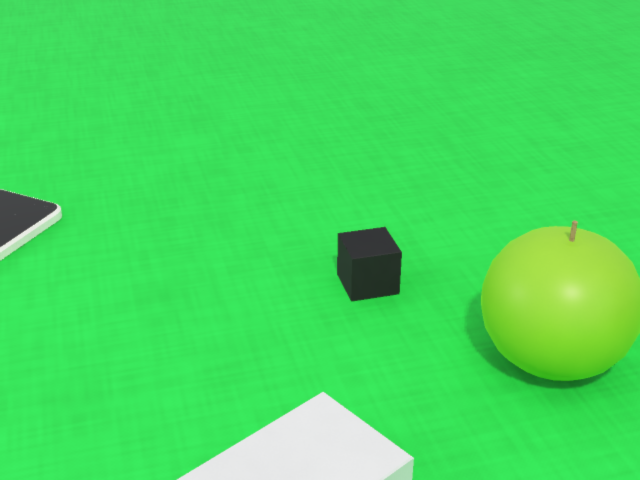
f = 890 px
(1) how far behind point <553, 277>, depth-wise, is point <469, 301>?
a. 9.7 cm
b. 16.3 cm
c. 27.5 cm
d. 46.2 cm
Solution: a
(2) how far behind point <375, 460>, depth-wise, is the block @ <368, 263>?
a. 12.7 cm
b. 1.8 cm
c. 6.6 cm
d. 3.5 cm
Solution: a
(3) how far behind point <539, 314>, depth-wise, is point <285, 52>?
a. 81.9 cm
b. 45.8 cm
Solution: b
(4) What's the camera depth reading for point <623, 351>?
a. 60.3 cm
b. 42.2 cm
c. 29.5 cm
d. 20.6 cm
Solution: b
